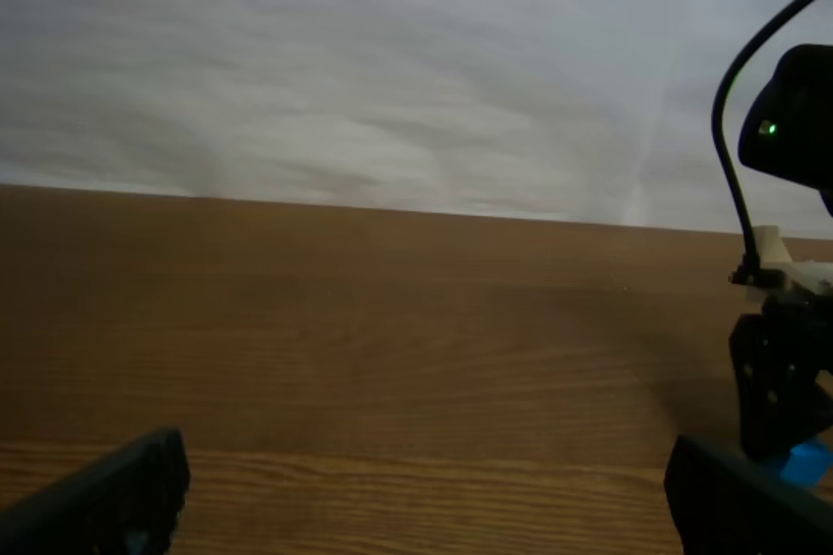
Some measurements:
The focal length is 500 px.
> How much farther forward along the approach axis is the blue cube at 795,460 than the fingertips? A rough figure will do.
0.16 m
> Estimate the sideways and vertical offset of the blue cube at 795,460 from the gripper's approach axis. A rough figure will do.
right 0.22 m and down 0.16 m
